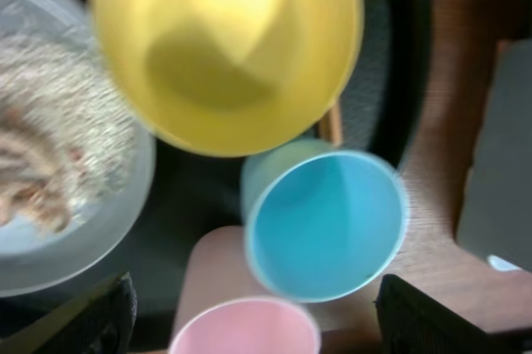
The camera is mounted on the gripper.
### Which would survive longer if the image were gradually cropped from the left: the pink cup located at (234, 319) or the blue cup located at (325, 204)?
the blue cup

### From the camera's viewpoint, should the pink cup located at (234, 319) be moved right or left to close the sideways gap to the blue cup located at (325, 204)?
right

